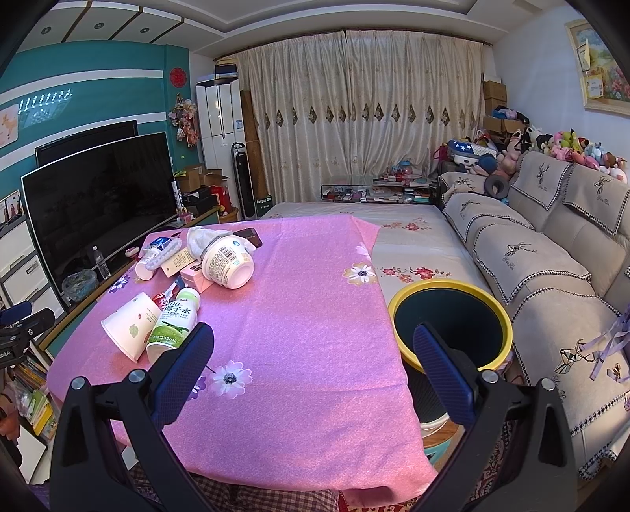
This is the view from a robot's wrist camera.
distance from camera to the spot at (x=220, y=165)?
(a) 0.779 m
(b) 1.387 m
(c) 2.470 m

c

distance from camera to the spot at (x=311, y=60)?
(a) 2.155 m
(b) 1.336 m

a

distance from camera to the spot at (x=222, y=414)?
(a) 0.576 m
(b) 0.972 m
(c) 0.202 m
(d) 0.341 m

c

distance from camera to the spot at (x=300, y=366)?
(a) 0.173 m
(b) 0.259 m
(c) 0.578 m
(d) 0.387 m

b

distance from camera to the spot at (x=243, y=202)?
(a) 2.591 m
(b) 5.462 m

a

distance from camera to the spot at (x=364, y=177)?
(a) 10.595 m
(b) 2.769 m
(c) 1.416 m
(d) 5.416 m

b

